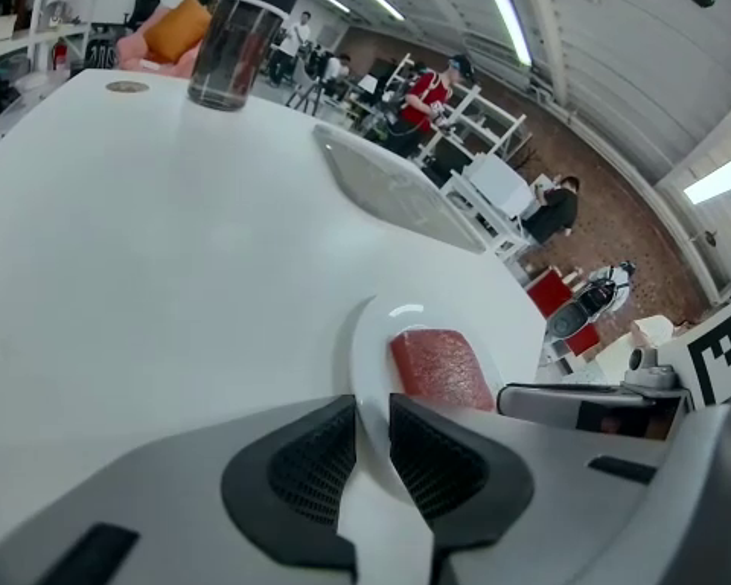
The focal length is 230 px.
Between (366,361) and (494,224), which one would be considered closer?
(366,361)

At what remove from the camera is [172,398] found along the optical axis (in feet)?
0.240

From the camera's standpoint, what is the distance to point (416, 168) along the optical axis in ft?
2.125

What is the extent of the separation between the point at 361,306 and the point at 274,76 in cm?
598.6

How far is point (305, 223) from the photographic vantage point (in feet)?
0.602

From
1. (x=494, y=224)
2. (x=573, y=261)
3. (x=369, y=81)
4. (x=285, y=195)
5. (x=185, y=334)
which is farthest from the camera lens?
(x=573, y=261)

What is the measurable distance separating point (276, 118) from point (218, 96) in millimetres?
106

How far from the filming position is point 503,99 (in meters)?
2.805

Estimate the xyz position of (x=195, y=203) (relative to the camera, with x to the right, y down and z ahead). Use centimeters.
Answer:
(-11.6, -5.9, 13.0)

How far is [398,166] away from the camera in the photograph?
49.9 cm

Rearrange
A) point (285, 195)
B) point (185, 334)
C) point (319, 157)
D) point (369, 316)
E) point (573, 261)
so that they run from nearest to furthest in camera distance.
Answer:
1. point (185, 334)
2. point (369, 316)
3. point (285, 195)
4. point (319, 157)
5. point (573, 261)

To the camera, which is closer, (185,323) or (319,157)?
(185,323)

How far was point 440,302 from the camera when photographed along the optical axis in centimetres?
22.9

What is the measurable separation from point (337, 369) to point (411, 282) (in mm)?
125

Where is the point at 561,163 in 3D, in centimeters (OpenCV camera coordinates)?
(295.2, -191.4, 252.6)

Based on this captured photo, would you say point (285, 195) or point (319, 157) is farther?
point (319, 157)

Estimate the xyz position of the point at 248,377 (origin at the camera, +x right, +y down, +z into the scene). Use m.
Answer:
(-0.053, 0.039, 0.097)

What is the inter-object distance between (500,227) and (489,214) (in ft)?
0.344

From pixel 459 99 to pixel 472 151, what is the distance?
1.001m

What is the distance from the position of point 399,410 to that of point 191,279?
4.73 inches

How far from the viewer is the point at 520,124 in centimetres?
252.2

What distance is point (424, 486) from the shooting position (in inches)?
2.90

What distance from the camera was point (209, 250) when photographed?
11.9 centimetres
